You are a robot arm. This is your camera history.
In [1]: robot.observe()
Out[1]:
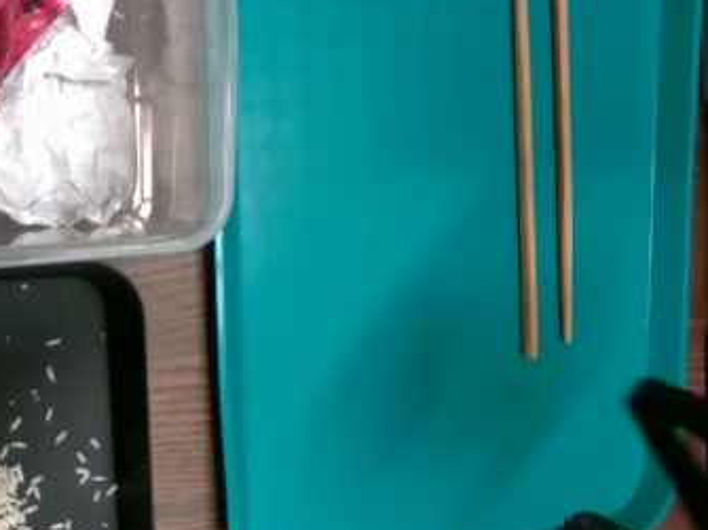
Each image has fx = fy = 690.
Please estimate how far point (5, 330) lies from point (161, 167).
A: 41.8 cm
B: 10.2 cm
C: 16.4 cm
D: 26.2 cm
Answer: B
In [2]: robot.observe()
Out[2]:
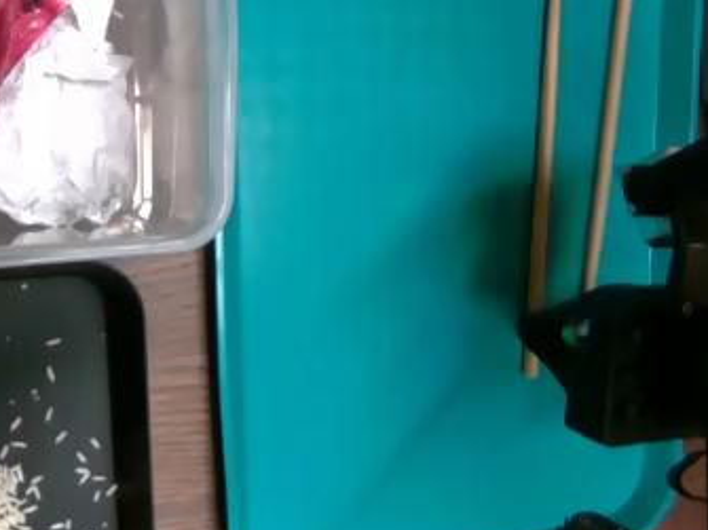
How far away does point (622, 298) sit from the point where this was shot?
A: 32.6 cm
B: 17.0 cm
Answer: A
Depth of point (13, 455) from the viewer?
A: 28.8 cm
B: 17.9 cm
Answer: A
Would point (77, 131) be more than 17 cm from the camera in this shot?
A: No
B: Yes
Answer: B
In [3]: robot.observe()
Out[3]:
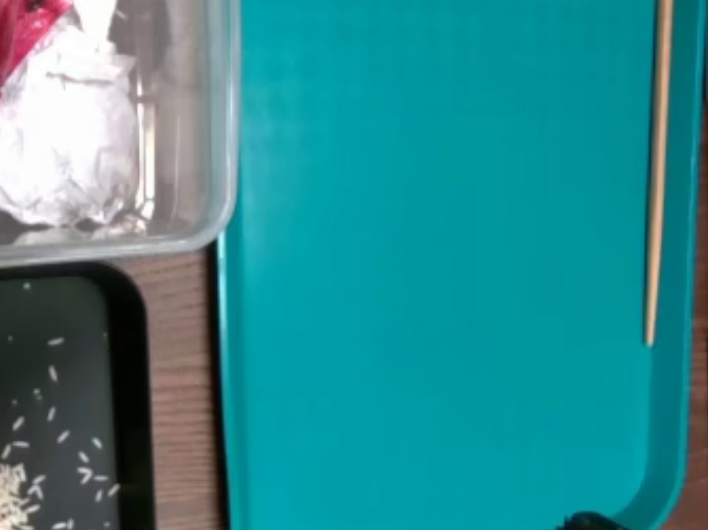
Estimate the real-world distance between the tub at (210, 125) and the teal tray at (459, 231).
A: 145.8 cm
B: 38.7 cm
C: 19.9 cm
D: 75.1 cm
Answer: C
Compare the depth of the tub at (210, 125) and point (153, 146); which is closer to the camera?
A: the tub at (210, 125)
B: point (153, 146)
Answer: A
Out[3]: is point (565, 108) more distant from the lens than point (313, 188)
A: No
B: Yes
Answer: B
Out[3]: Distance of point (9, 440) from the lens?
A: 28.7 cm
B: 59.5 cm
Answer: A
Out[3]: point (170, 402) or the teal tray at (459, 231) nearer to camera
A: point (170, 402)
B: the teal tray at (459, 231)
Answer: A
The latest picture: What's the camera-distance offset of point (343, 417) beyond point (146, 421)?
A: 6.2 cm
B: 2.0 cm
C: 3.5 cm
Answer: A
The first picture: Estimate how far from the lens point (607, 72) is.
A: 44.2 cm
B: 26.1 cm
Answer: A
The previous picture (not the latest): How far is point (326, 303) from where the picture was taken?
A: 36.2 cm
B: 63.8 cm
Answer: A
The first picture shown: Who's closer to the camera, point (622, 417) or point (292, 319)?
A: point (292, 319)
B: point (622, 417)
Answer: A
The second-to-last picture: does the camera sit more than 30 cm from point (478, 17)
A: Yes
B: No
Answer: A
